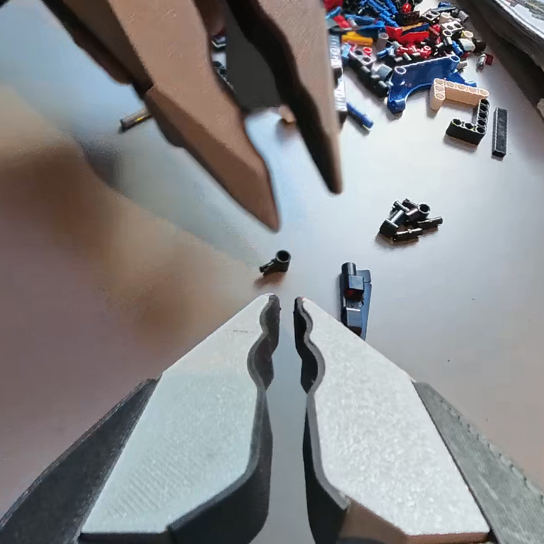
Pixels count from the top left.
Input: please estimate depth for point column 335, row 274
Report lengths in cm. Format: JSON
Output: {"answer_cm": 21.1}
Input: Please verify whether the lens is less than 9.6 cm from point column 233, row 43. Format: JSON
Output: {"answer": false}
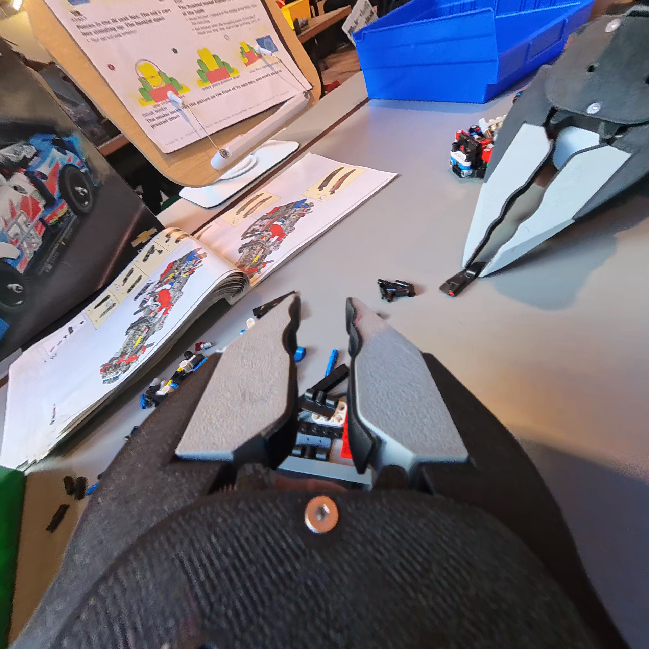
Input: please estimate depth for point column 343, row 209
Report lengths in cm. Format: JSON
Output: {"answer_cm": 34.5}
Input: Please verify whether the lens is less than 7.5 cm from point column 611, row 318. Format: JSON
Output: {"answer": false}
